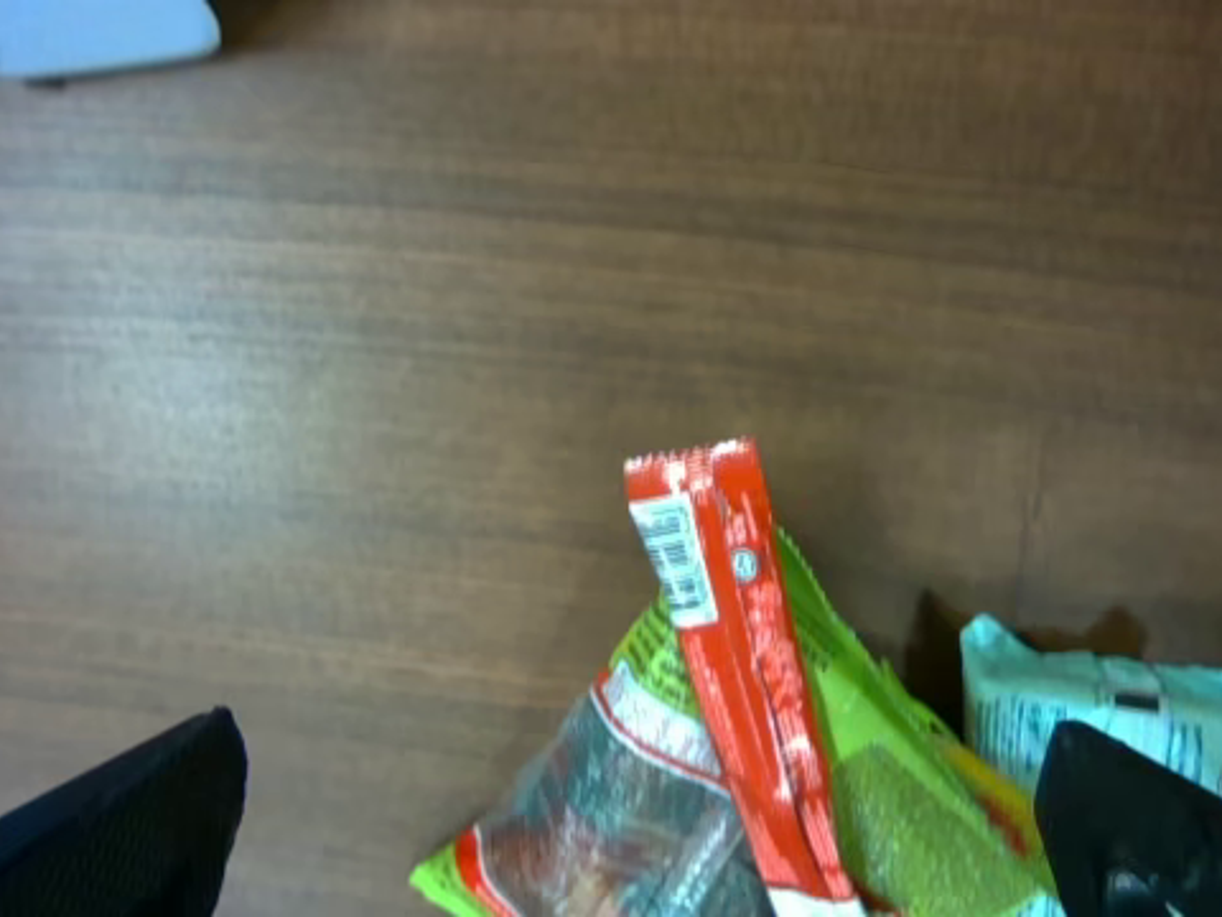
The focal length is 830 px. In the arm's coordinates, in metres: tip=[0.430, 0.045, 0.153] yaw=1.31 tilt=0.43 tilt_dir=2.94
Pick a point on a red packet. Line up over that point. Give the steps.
Red packet: at (696, 492)
Where the gripper would land: (655, 596)
Error right in the image ≈ 0.010 m
Error up in the image ≈ 0.027 m
Image right, in the arm's axes = (cos(yaw), sin(yaw)) = (cos(1.31), sin(1.31)) = (0.258, 0.966)
Image up, in the arm's axes = (-sin(yaw), cos(yaw)) = (-0.966, 0.258)
Move = error right * image right + error up * image up = 0.010 * (0.258, 0.966) + 0.027 * (-0.966, 0.258) = (-0.024, 0.017) m
Goal = tip + move = (0.430, 0.045) + (-0.024, 0.017) = (0.406, 0.062) m
Length of the move = sqrt((-0.024)^2 + 0.017^2) = 0.029 m
Lined up already (within 0.02 m)? 0.029 >= 0.02, so no
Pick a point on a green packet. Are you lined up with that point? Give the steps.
Green packet: at (935, 816)
Where the gripper would land: (655, 596)
Error right in the image ≈ 0.073 m
Error up in the image ≈ -0.057 m
Image right, in the arm's axes = (cos(yaw), sin(yaw)) = (cos(1.31), sin(1.31)) = (0.258, 0.966)
Image up, in the arm's axes = (-sin(yaw), cos(yaw)) = (-0.966, 0.258)
Move = error right * image right + error up * image up = 0.073 * (0.258, 0.966) + (-0.057) * (-0.966, 0.258) = (0.074, 0.056) m
Goal = tip + move = (0.430, 0.045) + (0.074, 0.056) = (0.504, 0.101) m
Length of the move = sqrt(0.074^2 + 0.056^2) = 0.093 m
Lined up (within 0.02 m)? 0.093 >= 0.02, so no
